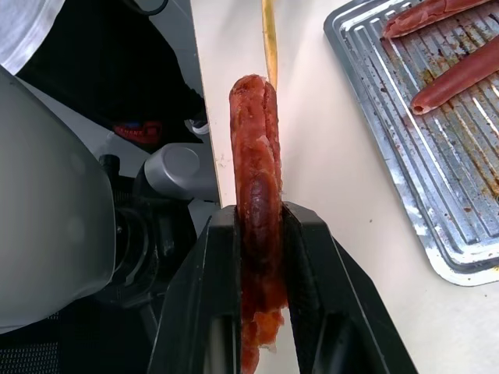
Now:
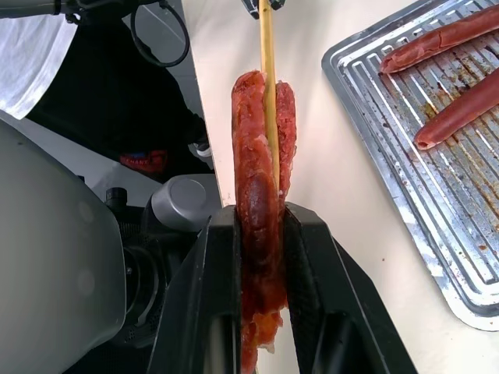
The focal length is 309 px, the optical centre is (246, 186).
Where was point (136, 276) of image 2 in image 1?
[125, 235]
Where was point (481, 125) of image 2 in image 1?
[477, 92]
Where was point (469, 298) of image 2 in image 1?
[451, 256]
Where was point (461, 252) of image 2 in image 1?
[446, 214]
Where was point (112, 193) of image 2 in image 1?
[105, 160]
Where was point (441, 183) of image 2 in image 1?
[433, 148]
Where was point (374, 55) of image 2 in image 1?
[377, 20]
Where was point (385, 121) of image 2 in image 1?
[383, 86]
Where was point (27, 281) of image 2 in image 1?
[16, 220]
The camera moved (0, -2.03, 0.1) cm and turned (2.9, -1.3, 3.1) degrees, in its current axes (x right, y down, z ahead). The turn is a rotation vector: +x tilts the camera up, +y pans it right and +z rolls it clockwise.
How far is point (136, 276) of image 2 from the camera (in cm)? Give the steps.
In image 1: (125, 235)
Lens distortion: small
Without the rotation = (125, 235) rotated by (-2.9, 1.3, -3.1) degrees = (135, 257)
Shift in y = 257 - 276 = -19 px
Pixels from centre = 257 - 186 = 71 px
Depth = (focal length * move down - pixels from centre * move ahead) / shift = (309 * (-2.03) - 71 * 0.1) / (-19) = (-627.27 - 7.1) / (-19) = -634.37 / (-19) = 33.4 cm
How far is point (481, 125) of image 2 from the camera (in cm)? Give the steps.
In image 1: (477, 92)
Lens distortion: small
Without the rotation = (477, 92) rotated by (-2.9, 1.3, -3.1) degrees = (479, 95)
Shift in y = 95 - 125 = -30 px
Pixels from centre = 95 - 186 = -91 px
Depth = (focal length * move down - pixels from centre * move ahead) / shift = (309 * (-2.03) - (-91) * 0.1) / (-30) = (-627.27 - (-9.1)) / (-30) = -618.17 / (-30) = 20.6 cm
